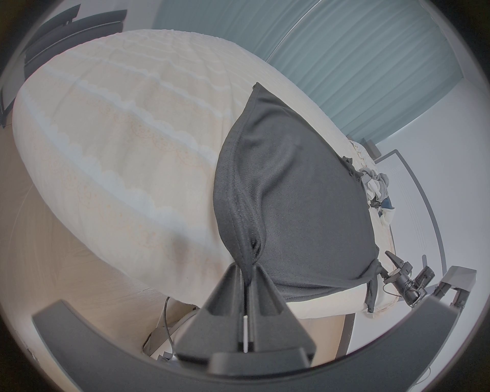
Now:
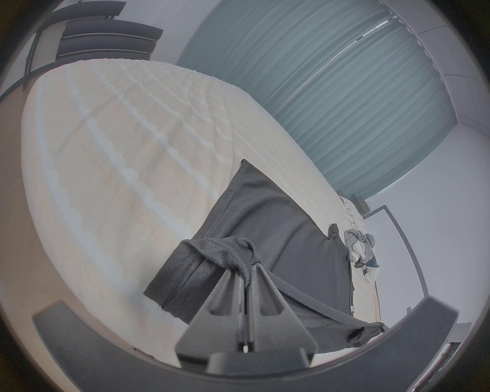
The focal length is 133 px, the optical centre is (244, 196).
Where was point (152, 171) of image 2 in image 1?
[149, 99]
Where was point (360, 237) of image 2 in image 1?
[374, 176]
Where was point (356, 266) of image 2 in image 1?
[372, 205]
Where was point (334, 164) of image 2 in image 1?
[340, 107]
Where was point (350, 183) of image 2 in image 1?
[358, 127]
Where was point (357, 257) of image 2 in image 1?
[373, 195]
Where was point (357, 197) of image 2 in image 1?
[368, 141]
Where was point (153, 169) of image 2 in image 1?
[150, 97]
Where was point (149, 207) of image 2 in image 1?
[150, 124]
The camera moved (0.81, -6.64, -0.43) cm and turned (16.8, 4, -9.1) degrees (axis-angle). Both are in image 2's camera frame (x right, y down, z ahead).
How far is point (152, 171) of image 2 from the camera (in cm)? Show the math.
Match in image 1: (149, 99)
Lens distortion: too large to triangulate
Depth ≈ 14.4 cm
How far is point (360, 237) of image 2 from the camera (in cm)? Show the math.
Match in image 1: (374, 176)
Lens distortion: too large to triangulate
Depth ≈ 56.4 cm
